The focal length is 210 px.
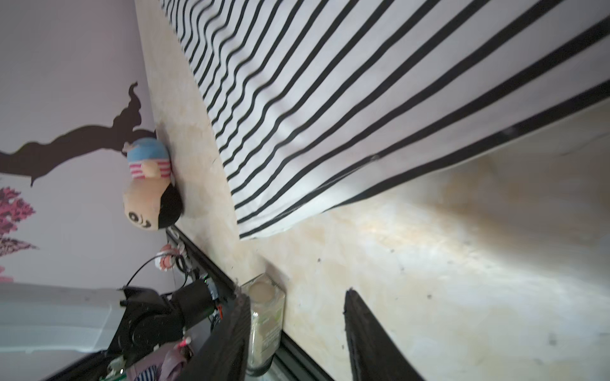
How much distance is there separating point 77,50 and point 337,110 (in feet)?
1.938

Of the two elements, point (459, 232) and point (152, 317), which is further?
point (152, 317)

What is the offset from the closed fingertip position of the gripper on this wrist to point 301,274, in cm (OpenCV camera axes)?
(0.5, 3.9, 12.6)

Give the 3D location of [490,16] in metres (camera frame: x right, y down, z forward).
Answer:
(0.085, -0.068, 0.094)

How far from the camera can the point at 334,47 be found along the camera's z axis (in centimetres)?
14.7

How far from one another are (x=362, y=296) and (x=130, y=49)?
2.152ft

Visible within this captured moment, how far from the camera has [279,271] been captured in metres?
0.248

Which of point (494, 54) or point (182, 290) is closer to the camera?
point (494, 54)

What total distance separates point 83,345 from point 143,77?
510 mm

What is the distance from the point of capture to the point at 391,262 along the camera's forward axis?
0.148 m

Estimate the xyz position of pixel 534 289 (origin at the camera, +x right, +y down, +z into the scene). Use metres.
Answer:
(0.112, 0.048, 0.101)

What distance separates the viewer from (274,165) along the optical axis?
8.52 inches

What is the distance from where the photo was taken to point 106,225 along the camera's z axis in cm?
52.1

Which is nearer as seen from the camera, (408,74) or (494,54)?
(494,54)

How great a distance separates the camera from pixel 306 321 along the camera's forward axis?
23.0cm

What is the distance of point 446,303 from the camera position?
0.129 metres

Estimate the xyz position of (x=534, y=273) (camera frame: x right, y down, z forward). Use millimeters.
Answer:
(111, 40, 99)

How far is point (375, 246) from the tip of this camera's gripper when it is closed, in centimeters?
8.4

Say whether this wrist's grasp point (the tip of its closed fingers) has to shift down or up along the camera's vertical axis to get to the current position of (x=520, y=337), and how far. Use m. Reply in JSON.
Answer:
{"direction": "down", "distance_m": 0.023}

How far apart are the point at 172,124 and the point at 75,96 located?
0.779 ft

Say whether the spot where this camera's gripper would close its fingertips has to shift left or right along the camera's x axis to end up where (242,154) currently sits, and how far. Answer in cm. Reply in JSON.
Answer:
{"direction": "left", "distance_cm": 6.4}

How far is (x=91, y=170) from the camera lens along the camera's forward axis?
0.485 metres

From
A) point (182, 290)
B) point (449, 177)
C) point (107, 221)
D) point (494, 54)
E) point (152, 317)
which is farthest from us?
point (107, 221)

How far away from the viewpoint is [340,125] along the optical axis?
15.6 cm

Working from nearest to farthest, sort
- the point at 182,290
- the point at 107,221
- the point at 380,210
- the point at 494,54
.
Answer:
the point at 494,54 < the point at 380,210 < the point at 182,290 < the point at 107,221

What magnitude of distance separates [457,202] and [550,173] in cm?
3.5

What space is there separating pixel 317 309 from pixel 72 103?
60.6 cm
